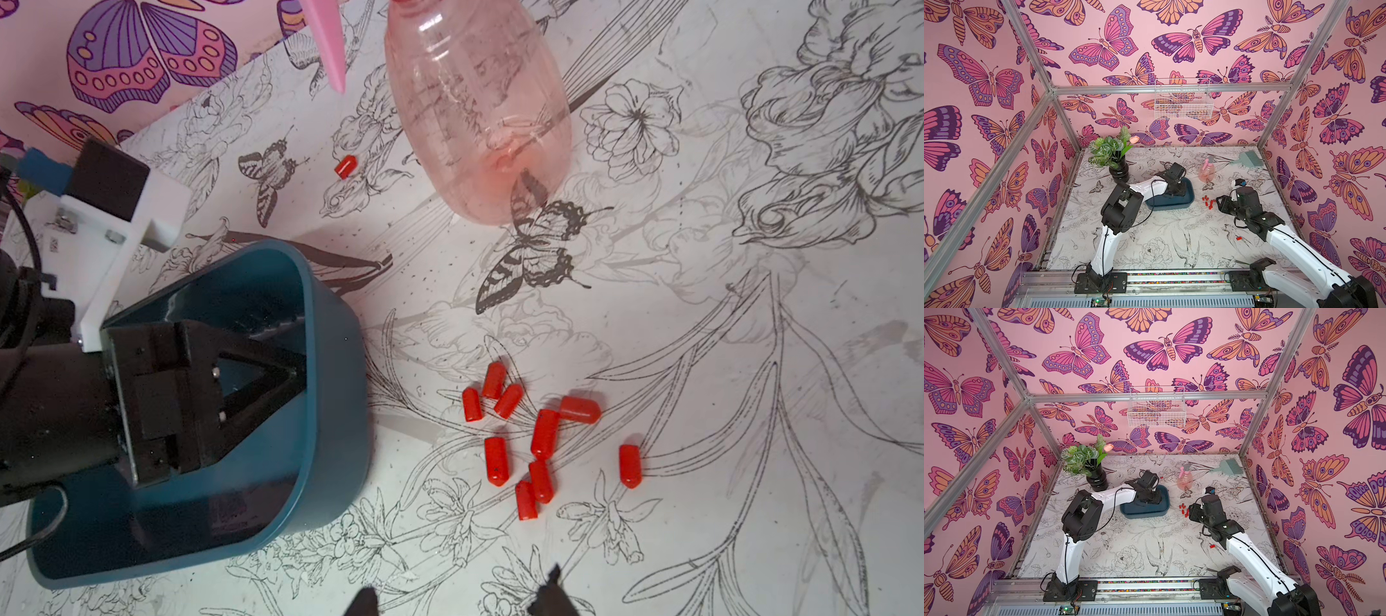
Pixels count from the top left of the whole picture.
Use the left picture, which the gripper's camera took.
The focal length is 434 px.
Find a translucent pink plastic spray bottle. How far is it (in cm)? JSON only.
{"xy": [475, 121], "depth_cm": 20.2}
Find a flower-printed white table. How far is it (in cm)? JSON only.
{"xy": [787, 522], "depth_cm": 17.5}
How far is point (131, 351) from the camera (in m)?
0.189
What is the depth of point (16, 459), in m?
0.172
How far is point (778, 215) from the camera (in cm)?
20.5
